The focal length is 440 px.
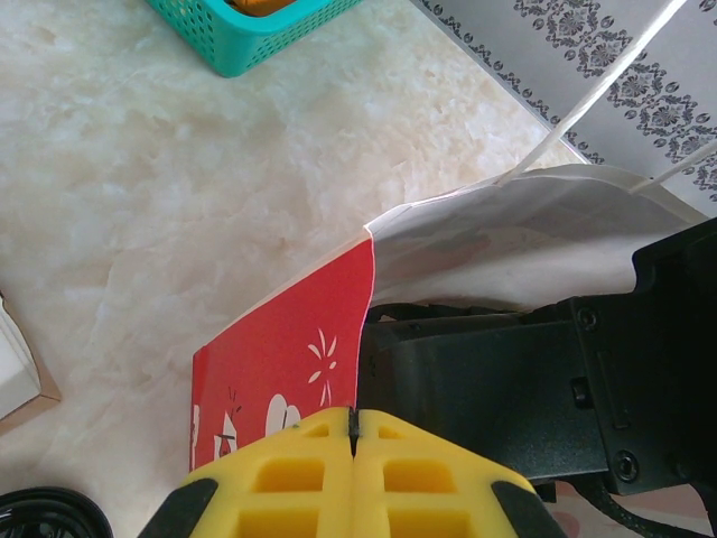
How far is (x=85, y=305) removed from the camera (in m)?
0.31

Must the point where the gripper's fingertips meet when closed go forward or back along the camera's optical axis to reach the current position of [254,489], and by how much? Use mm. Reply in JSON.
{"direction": "back", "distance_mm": 28}

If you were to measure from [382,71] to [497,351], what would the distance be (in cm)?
45.9

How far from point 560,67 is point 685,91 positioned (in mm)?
153

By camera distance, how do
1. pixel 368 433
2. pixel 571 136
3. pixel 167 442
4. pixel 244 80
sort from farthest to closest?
pixel 571 136
pixel 244 80
pixel 167 442
pixel 368 433

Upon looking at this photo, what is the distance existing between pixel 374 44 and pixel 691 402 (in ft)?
1.64

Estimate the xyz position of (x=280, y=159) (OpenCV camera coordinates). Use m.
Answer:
(-0.066, -0.106, 0.413)

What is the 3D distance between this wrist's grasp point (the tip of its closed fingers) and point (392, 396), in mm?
21

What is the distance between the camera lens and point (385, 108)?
1.594 ft

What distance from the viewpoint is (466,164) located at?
0.51 metres

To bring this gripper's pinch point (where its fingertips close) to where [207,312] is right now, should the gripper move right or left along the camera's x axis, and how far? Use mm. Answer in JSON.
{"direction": "left", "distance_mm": 113}

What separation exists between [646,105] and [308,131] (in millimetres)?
473

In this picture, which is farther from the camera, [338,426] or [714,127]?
[714,127]

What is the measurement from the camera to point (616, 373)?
4.67 inches

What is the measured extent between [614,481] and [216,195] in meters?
0.34

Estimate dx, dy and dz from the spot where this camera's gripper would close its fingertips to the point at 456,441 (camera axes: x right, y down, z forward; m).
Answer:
(0.025, 0.007, 0.013)

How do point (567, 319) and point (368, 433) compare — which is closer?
point (368, 433)

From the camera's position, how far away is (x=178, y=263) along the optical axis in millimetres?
348

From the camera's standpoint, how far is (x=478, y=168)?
20.25 inches

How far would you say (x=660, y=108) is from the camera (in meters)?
0.58

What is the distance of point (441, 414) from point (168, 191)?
12.73 inches

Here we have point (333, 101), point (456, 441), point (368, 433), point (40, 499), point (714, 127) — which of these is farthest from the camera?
point (714, 127)

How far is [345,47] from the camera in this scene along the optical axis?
1.605 feet

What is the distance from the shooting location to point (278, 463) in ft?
0.23

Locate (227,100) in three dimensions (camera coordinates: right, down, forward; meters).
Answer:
(-0.115, -0.161, 0.410)

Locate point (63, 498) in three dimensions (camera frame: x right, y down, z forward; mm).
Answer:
(-166, 130, 252)

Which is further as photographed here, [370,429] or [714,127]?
[714,127]
